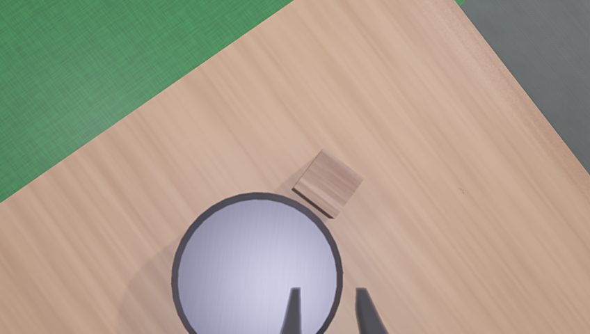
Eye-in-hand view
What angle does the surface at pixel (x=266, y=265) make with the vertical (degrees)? 90°
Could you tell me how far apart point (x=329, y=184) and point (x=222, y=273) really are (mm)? 71 mm
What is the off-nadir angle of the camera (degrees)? 7°
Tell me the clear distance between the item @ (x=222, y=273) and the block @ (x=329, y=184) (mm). 4 mm
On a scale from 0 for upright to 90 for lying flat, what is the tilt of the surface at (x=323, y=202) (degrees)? 90°
